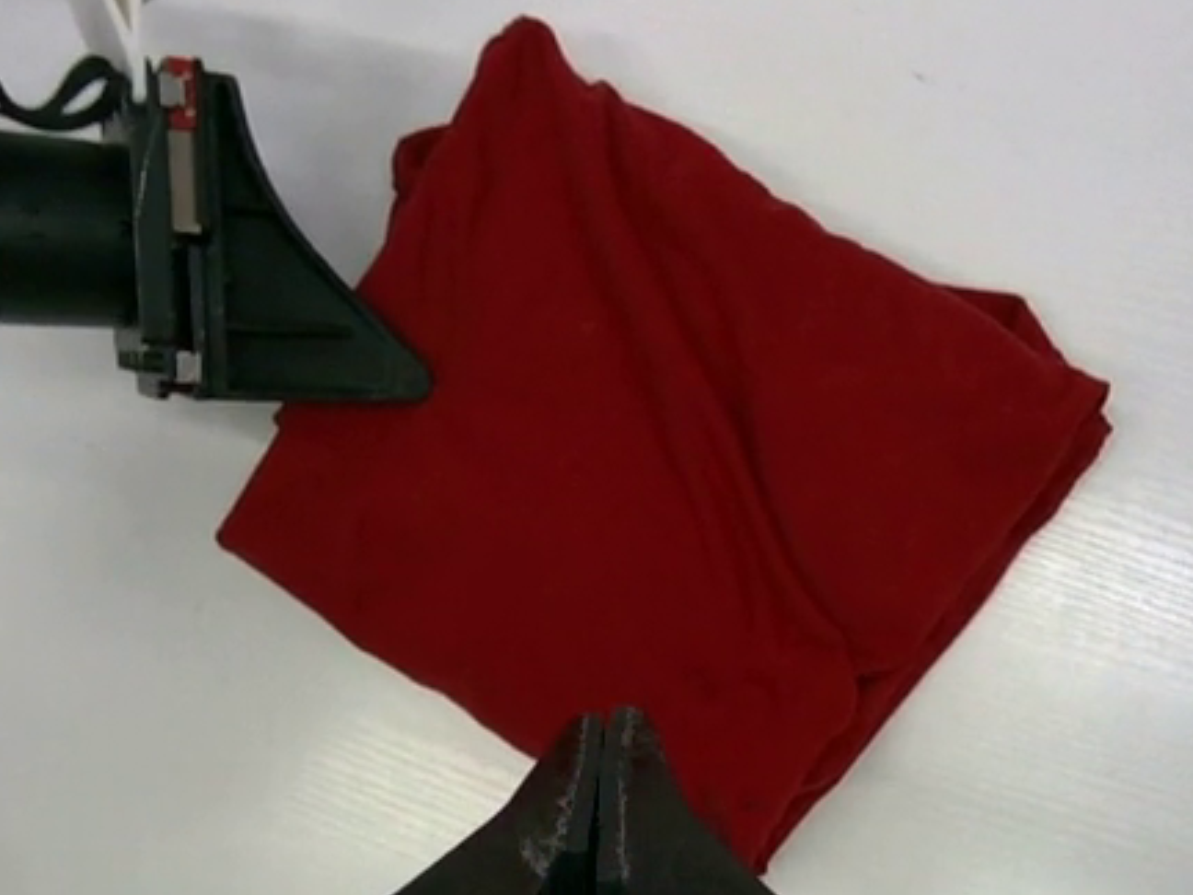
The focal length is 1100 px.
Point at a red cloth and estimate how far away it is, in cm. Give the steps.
Pixel: (719, 468)
Edges: (362, 289), (956, 630)
Apparent size = sqrt((956 - 362)^2 + (630 - 289)^2) = 685 px
True size: about 24.0 cm
Distance from the camera = focal length * true size / apparent size = 1100 * 24.0 / 685 = 38.5 cm
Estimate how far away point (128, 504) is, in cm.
43.3
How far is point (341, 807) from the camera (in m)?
0.417
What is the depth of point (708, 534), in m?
0.377
